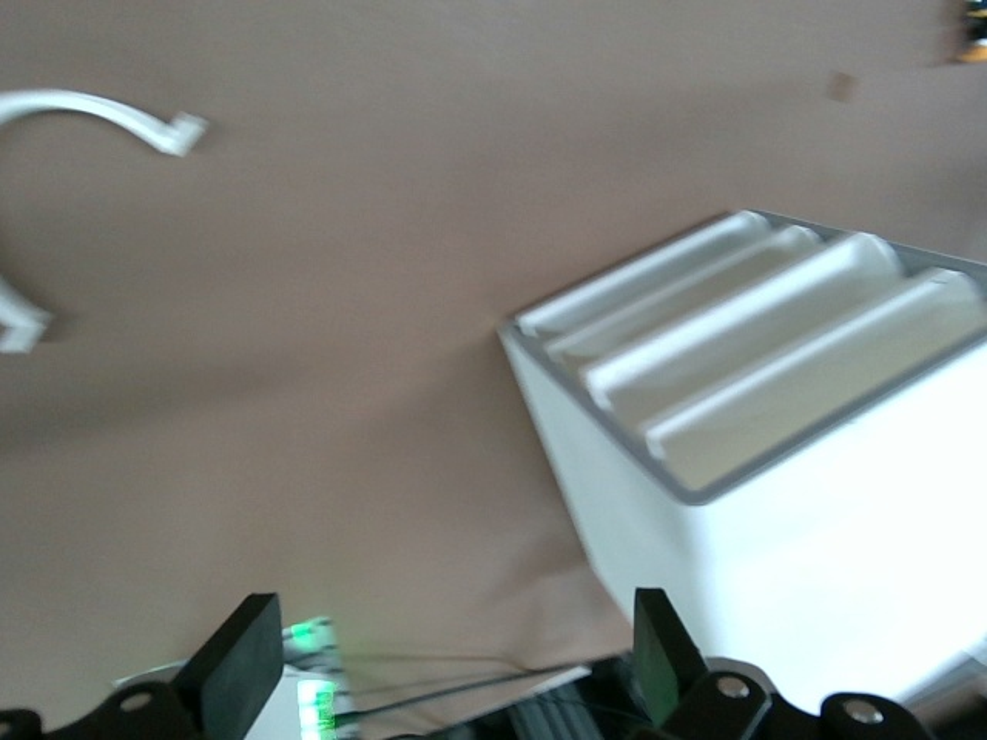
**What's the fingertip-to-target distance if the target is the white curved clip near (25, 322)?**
391 mm

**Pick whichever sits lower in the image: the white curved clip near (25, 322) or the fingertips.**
the fingertips

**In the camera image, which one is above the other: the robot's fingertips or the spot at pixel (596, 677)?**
the robot's fingertips

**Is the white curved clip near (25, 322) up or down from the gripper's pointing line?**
up

